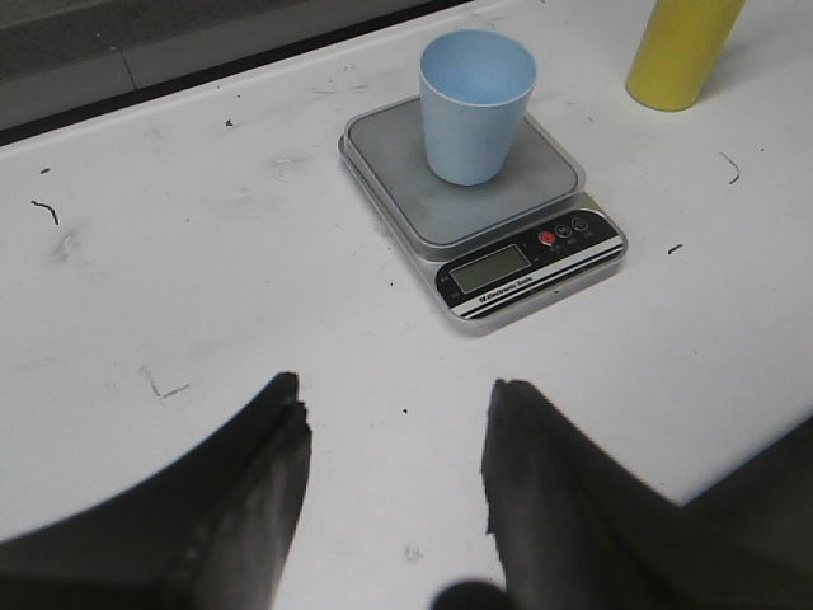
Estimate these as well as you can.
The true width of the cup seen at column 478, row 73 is 66 millimetres.
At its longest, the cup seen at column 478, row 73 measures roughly 100 millimetres.
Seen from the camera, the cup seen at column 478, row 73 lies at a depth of 433 millimetres.
